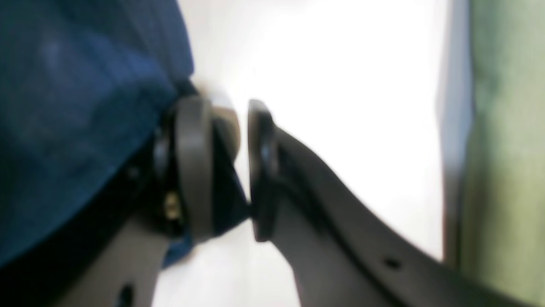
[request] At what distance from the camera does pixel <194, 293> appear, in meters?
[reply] It's 0.128 meters away.
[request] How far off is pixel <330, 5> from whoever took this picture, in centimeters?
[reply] I'd say 13.0 centimeters.
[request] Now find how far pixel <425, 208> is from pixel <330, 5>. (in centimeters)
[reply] They're about 9.6 centimeters apart.
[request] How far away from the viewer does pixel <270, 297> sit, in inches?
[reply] Around 5.5 inches.
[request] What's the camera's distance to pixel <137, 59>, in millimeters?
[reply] Depth: 102 millimeters.
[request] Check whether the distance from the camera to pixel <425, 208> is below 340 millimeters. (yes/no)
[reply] yes
